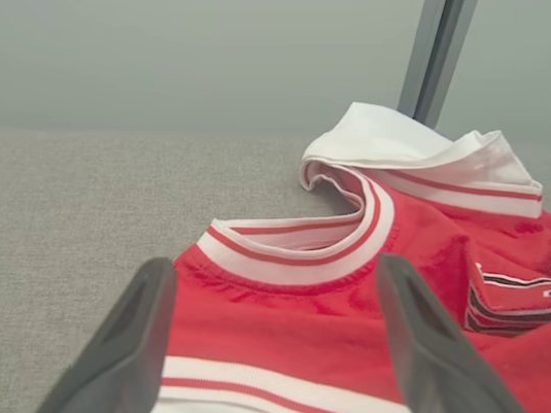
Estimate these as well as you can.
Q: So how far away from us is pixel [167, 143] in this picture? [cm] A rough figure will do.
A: 40cm
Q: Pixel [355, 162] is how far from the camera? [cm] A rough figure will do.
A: 30cm
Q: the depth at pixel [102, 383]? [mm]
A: 74mm
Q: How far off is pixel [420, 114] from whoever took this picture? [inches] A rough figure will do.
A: 29in
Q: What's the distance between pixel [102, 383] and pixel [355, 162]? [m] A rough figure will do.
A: 0.24m
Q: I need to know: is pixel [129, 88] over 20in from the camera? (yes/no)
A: Yes
